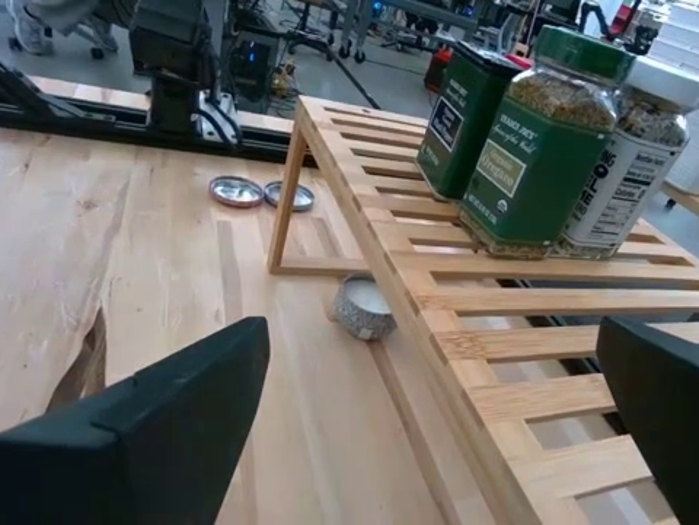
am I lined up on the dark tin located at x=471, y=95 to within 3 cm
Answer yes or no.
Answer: no
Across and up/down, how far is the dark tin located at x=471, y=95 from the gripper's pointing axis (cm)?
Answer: right by 3.5 cm, then up by 5.0 cm
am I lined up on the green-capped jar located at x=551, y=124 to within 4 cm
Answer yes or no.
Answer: no
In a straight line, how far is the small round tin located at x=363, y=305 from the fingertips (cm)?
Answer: 29.9 cm
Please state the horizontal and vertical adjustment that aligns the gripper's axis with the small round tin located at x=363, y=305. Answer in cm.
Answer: left by 3.4 cm, then down by 12.1 cm
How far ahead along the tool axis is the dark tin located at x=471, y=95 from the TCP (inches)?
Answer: 7.3 in
